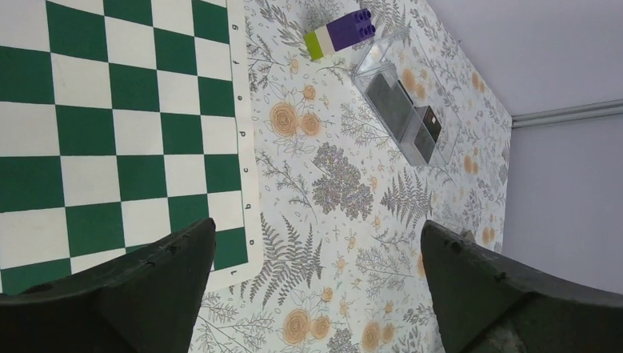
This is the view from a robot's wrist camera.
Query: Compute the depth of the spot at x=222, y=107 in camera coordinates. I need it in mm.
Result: 343
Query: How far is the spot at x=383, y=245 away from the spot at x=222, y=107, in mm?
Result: 310
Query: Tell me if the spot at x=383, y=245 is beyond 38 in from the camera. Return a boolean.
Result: False
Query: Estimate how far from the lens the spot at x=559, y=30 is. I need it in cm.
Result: 63.3
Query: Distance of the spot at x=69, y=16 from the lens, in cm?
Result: 26.1
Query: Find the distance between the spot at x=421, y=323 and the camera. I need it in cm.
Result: 57.5
